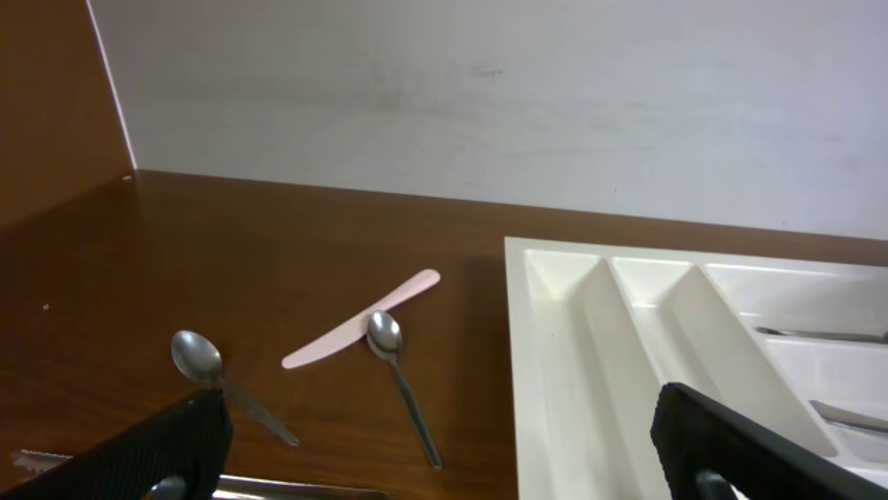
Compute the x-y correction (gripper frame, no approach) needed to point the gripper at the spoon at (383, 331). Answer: 4.8 centimeters to the left, 13.7 centimeters down
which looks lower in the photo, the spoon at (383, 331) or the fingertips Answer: the fingertips
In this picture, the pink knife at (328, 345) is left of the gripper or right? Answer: left
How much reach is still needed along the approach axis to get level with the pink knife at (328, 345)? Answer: ~21.7 centimeters
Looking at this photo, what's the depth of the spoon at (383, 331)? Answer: ~34.9 centimeters
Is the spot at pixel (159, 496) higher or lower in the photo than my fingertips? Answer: lower
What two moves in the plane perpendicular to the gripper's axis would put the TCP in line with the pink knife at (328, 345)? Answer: 9.3 centimeters to the left, 15.2 centimeters down
